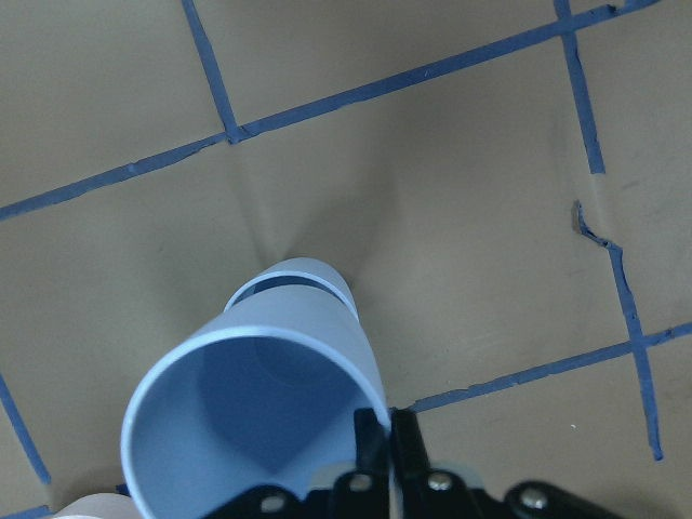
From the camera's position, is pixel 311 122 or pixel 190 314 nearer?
pixel 311 122

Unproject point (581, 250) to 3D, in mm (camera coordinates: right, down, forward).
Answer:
(168, -4, 366)

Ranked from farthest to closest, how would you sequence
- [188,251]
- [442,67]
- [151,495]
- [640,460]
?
[640,460]
[188,251]
[442,67]
[151,495]

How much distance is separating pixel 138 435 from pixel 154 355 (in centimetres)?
24.4

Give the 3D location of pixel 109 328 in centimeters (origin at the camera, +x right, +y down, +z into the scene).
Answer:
(-18.6, 5.5, 38.3)

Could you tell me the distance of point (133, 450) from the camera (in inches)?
6.13

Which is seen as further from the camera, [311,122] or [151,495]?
[311,122]

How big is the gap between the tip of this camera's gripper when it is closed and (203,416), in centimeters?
7.8

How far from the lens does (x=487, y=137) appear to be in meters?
0.353

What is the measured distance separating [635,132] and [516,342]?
0.172 metres

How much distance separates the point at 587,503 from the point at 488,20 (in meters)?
0.319

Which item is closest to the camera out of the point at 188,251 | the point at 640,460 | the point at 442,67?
the point at 442,67

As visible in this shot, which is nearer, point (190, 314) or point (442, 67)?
point (442, 67)

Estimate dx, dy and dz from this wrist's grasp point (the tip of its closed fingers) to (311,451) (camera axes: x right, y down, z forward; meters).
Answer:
(-0.027, 0.020, 0.044)

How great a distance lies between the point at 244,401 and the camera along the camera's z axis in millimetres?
221

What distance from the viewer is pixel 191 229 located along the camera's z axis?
0.368 metres

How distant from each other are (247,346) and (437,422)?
0.209 m

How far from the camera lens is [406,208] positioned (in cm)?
36.3

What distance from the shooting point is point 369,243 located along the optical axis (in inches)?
14.48

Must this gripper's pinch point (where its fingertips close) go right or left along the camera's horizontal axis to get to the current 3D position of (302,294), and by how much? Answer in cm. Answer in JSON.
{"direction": "left", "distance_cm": 3.1}

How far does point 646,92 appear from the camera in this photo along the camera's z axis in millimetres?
346

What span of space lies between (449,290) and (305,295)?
19.3 cm

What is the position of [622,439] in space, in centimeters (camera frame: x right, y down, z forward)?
(21.2, 14.5, 39.2)

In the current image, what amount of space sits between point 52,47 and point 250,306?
11.55 inches

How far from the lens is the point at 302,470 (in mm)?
194

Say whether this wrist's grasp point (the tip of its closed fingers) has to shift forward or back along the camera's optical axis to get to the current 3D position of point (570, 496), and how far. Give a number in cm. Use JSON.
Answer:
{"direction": "back", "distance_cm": 5.3}

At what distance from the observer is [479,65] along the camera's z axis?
0.345 meters
